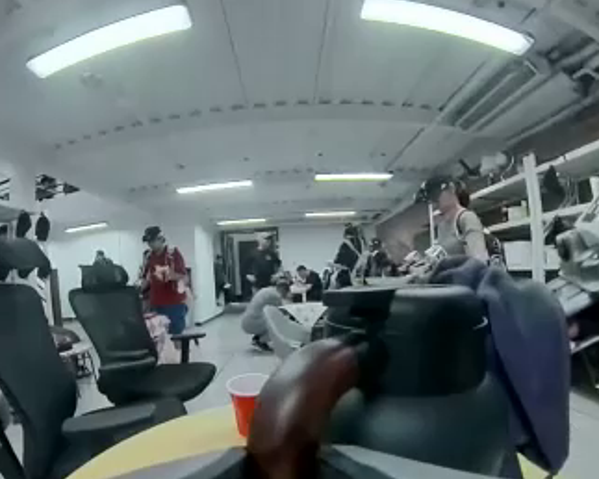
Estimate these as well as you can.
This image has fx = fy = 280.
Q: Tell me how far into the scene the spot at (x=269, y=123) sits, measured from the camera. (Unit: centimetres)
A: 331.4 centimetres, roughly.
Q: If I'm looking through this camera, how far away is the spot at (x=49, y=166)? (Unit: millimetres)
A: Estimated at 3084 millimetres.
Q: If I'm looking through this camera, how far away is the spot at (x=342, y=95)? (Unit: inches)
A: 125.0 inches or so.
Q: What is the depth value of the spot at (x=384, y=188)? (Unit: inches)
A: About 208.2 inches.
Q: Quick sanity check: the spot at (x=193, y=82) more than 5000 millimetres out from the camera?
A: No.
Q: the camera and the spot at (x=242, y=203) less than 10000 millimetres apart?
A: Yes.
